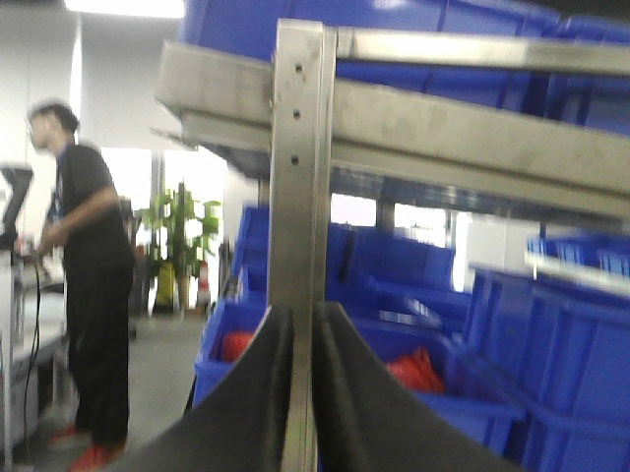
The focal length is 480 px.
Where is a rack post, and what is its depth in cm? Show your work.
Position in the image: (296, 148)
Edges: (268, 245), (325, 247)
Apparent size = sqrt((325 - 268)^2 + (247 - 245)^2) = 57 px
True size ≈ 6.5 cm
Depth = focal length * true size / apparent size = 480 * 6.5 / 57 = 54.7 cm
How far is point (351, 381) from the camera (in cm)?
7.9
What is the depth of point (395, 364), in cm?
99.5
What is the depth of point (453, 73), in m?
0.655
